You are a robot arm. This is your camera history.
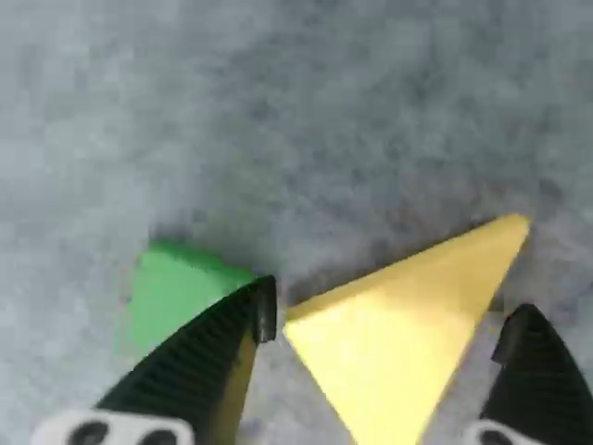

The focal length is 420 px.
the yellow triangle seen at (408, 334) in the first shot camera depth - 12.0cm
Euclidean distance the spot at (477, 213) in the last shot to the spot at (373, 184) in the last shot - 2.9cm
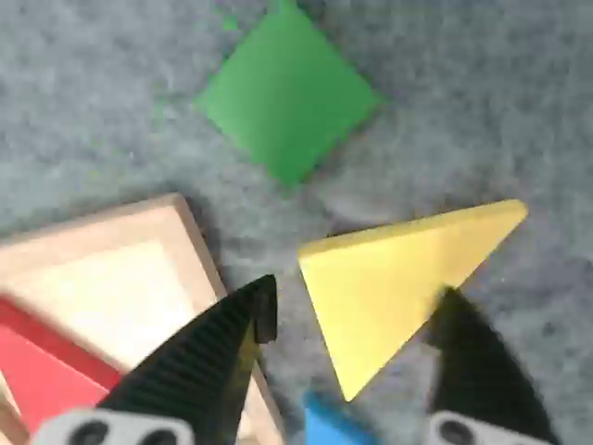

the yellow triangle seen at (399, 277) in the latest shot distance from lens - 13.2cm
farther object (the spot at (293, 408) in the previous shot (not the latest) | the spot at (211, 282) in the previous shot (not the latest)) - the spot at (293, 408) in the previous shot (not the latest)
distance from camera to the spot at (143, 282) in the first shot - 13.5cm
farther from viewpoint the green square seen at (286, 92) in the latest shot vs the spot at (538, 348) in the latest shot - the spot at (538, 348) in the latest shot
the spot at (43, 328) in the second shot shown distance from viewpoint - 16.1cm
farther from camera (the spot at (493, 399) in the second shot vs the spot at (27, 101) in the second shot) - the spot at (27, 101) in the second shot
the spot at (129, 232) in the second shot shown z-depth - 13.5cm
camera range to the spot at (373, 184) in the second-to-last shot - 11.9cm
